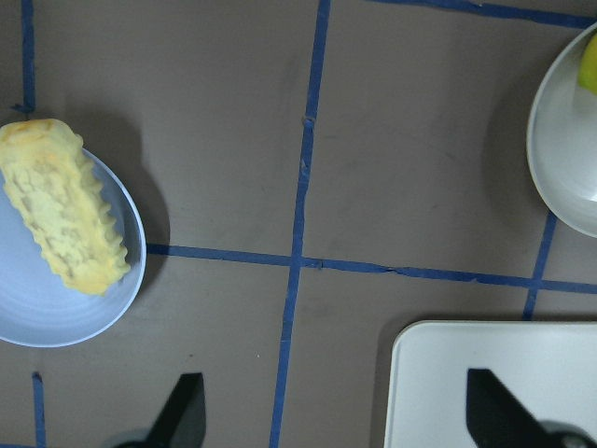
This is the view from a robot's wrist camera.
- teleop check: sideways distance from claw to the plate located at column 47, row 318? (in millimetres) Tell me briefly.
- About 255mm left, I think.
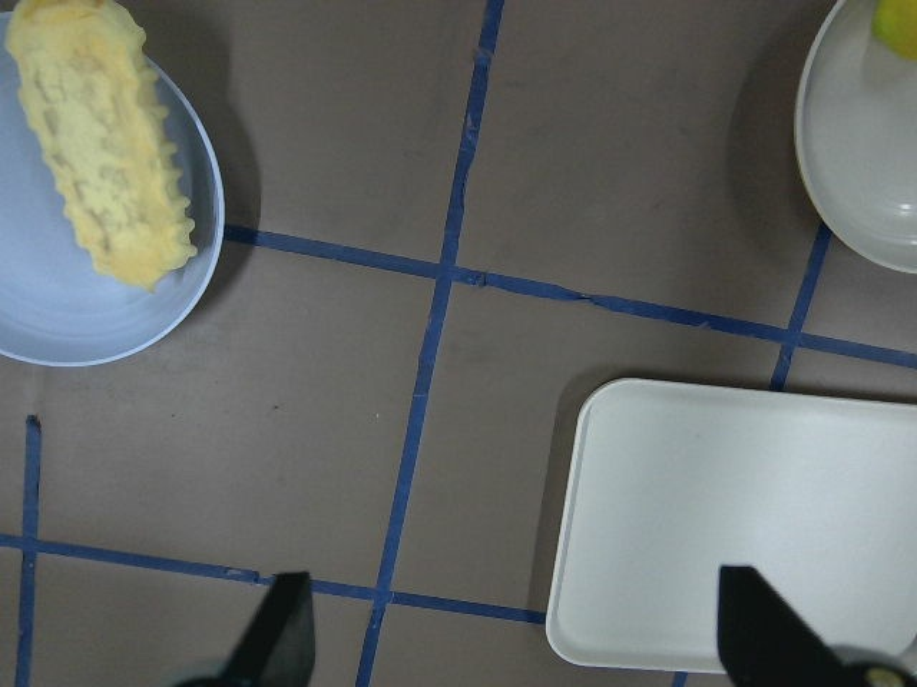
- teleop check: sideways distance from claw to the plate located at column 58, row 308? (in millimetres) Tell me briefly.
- About 266mm left, I think.
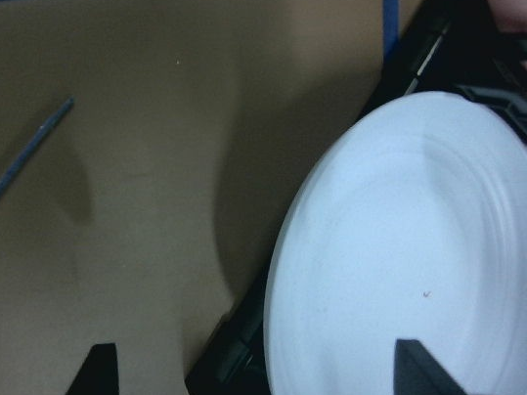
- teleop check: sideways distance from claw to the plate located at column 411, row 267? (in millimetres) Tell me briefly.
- About 91mm right, I think.
